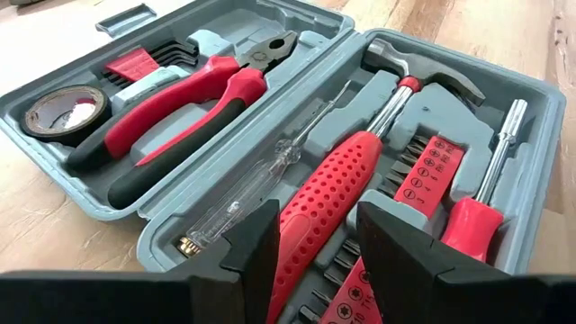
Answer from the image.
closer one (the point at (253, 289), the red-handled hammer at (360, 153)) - the point at (253, 289)
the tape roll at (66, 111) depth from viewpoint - 164 millimetres
